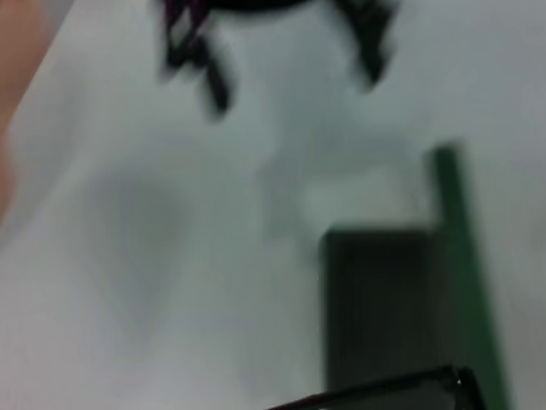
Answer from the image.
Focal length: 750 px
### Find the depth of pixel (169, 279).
Approx. 399 mm.

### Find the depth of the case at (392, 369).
Approx. 355 mm.

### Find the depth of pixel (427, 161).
Approx. 451 mm.

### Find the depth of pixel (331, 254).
Approx. 403 mm.

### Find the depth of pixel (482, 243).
Approx. 413 mm.

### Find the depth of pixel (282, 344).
Approx. 375 mm.

